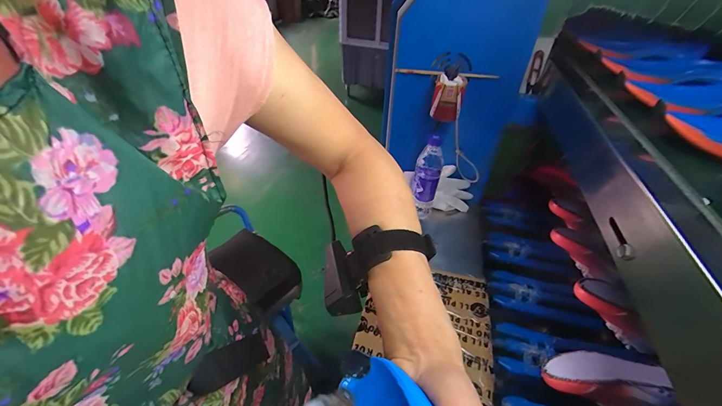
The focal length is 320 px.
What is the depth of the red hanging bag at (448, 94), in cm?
72.9
